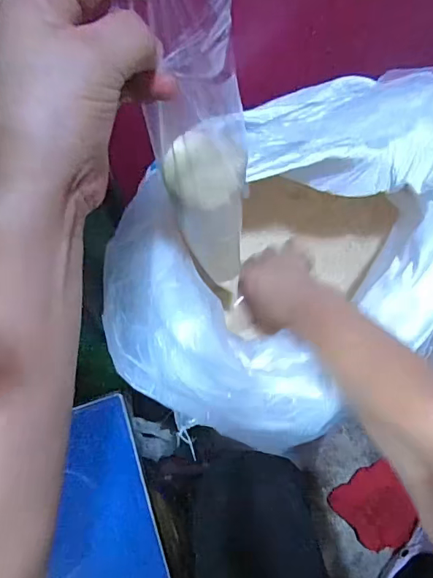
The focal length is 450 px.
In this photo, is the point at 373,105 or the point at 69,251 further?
the point at 373,105

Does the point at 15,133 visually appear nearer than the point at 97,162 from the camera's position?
Yes

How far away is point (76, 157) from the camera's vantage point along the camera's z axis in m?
0.219

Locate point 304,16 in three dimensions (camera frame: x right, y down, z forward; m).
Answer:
(0.119, -0.356, 0.659)

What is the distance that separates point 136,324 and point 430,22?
615mm

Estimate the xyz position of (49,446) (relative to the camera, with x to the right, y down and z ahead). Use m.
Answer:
(-0.088, 0.083, 0.235)

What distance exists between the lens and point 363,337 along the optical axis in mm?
365

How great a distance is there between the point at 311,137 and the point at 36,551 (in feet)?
1.295

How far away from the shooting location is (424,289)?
1.404 feet

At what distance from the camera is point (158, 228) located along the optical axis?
0.437 metres

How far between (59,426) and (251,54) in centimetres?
58.2

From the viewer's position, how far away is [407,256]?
43.6cm

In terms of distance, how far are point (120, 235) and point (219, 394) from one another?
0.556 feet

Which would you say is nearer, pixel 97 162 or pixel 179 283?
pixel 97 162

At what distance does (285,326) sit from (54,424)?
0.253m

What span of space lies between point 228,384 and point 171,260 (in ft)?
0.413

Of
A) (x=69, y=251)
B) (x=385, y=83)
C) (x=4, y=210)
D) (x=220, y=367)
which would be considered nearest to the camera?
(x=4, y=210)

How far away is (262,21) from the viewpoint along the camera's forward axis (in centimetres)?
64.7

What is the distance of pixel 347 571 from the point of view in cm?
75.2

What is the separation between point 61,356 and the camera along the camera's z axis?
23.6 centimetres

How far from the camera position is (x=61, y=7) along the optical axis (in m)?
0.223

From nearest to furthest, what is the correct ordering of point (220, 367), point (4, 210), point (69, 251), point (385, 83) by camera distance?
point (4, 210) → point (69, 251) → point (220, 367) → point (385, 83)

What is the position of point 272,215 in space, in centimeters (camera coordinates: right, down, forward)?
(7.6, -9.4, 62.3)
